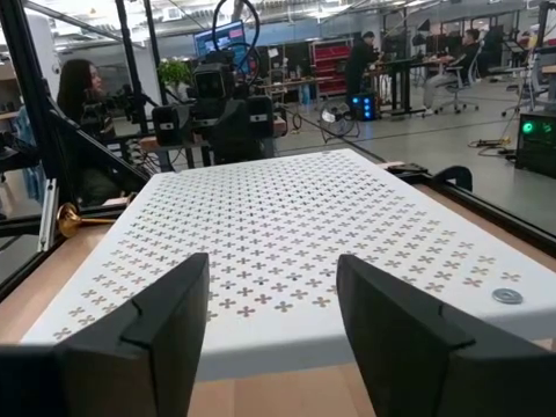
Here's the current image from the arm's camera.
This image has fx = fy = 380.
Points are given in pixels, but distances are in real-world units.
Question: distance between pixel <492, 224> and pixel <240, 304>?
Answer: 20.6 inches

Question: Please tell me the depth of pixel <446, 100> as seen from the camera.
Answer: 232.4 inches

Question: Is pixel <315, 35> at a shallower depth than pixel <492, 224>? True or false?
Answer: False

